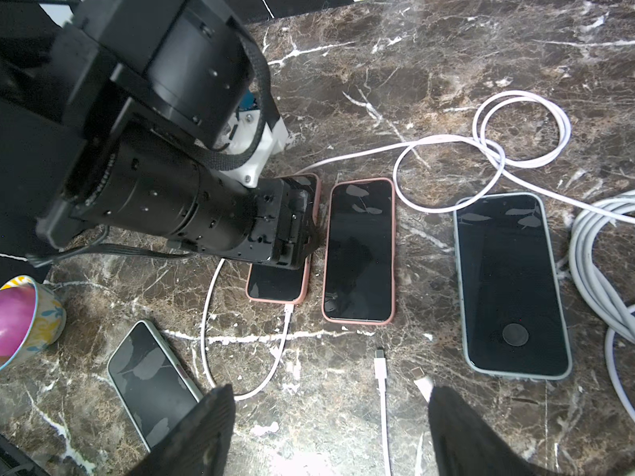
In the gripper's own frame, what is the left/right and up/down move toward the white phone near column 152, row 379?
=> Left by 0.205 m, then down by 0.184 m
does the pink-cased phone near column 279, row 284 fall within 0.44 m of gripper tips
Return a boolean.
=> True
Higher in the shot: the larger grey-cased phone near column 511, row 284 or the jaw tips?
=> The larger grey-cased phone near column 511, row 284
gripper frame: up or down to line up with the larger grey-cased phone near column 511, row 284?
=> Down
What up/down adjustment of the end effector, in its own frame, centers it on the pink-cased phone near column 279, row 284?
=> Down by 0.086 m
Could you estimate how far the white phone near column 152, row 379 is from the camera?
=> 0.312 m
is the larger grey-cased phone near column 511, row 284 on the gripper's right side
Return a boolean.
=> True
